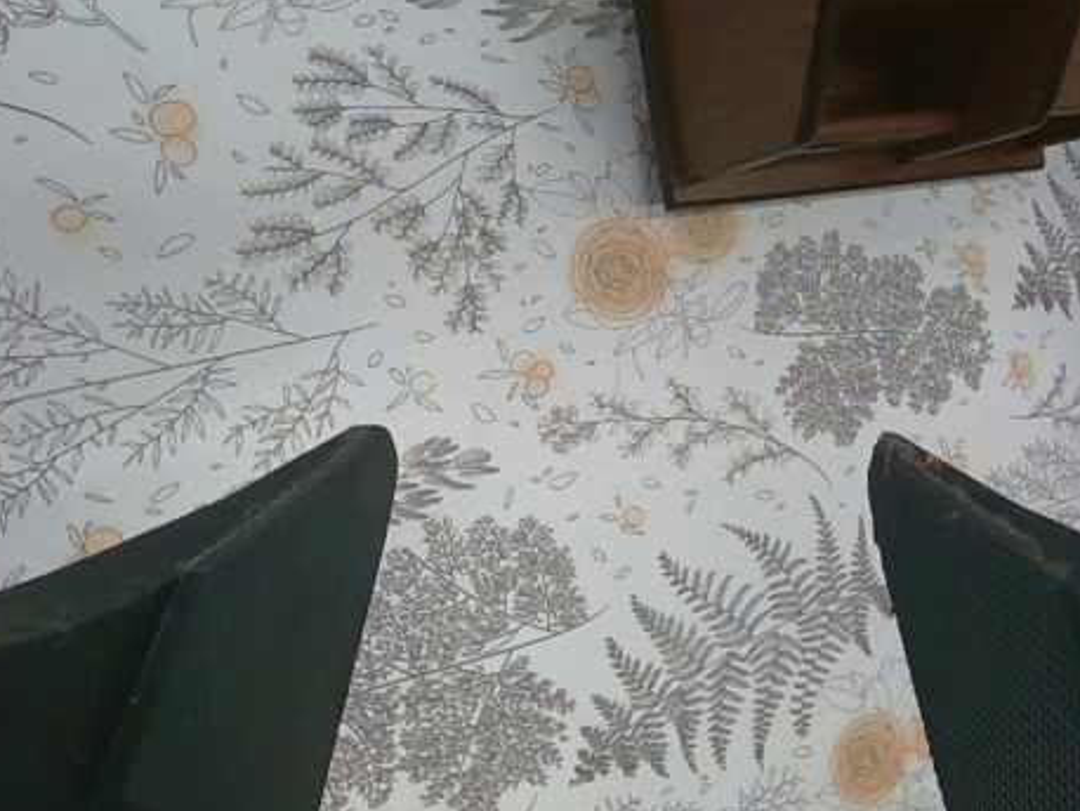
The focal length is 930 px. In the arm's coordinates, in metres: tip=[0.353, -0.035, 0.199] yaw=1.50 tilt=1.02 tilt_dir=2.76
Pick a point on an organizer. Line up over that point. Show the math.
Organizer: pixel (817, 60)
Going straight down, the gripper lands at: (392, 422)
Gap right in the image ≈ 0.095 m
Gap up in the image ≈ 0.106 m
Image right, in the arm's axes = (cos(yaw), sin(yaw)) = (cos(1.50), sin(1.50)) = (0.071, 0.997)
Image up, in the arm's axes = (-sin(yaw), cos(yaw)) = (-0.997, 0.071)
Move = gap right × image right + gap up × image up = 0.095 × (0.071, 0.997) + 0.106 × (-0.997, 0.071) = (-0.099, 0.102) m
New position = tip + move = (0.353, -0.035) + (-0.099, 0.102) = (0.254, 0.067) m
Distance to move = √((-0.099)² + 0.102²) = 0.142 m
Lined up before the move (within 0.02 m)? 0.142 ≥ 0.02, so no
